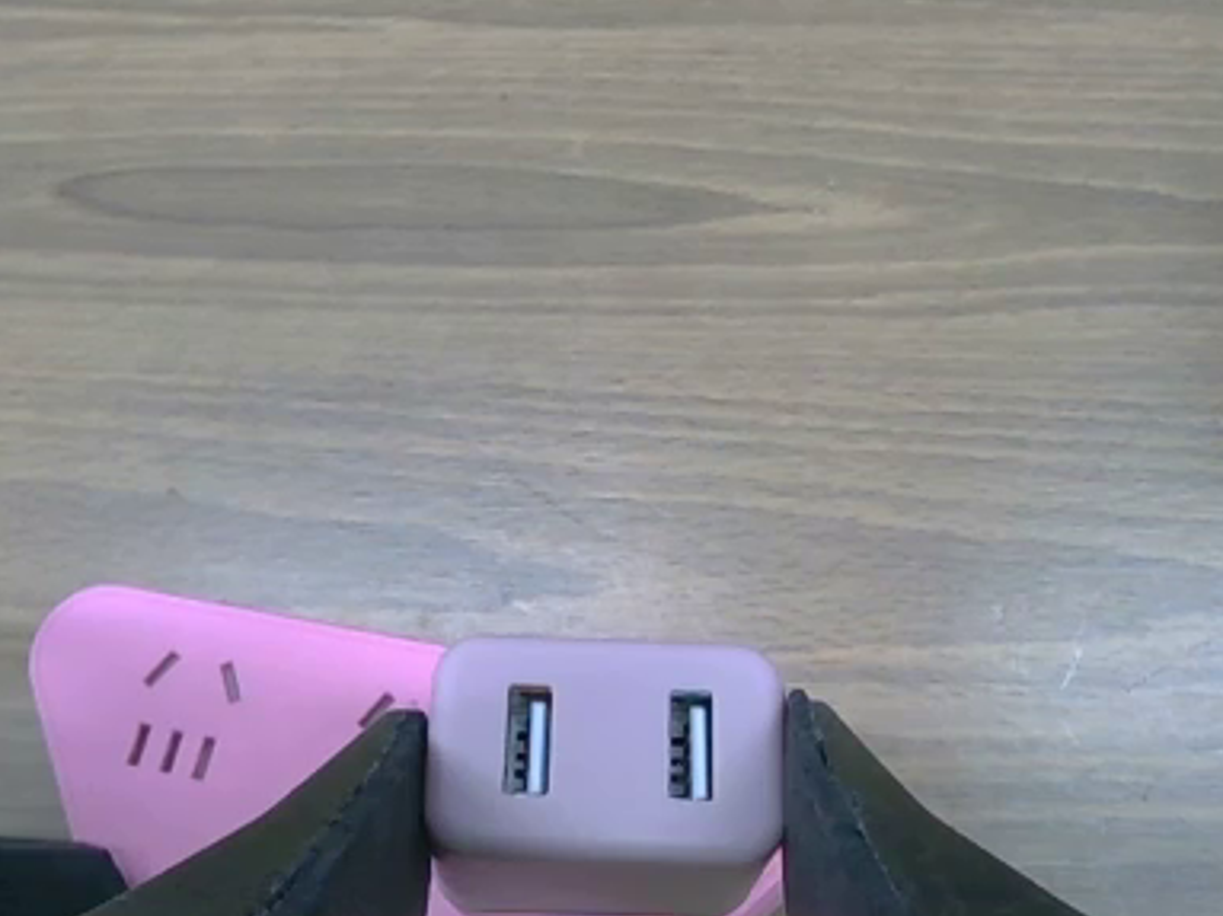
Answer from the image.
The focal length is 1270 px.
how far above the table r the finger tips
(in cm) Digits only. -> 9.8
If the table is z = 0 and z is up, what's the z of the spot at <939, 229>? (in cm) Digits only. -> 0.0
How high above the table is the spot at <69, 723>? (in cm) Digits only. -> 3.4
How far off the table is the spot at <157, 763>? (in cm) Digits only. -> 3.5
